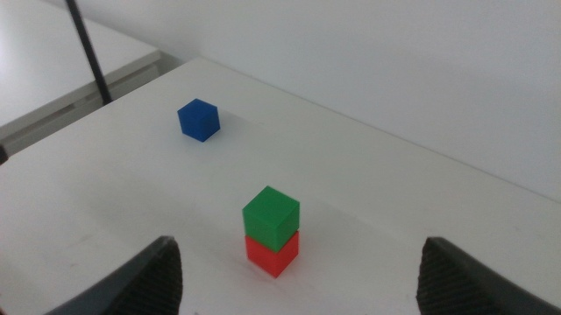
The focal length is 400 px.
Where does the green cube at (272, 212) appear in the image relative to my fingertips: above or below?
In the image, the green cube at (272, 212) is above the fingertips.
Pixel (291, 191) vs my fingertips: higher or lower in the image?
Pixel (291, 191) is higher in the image.
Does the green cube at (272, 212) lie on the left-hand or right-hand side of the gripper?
Left for the green cube at (272, 212).
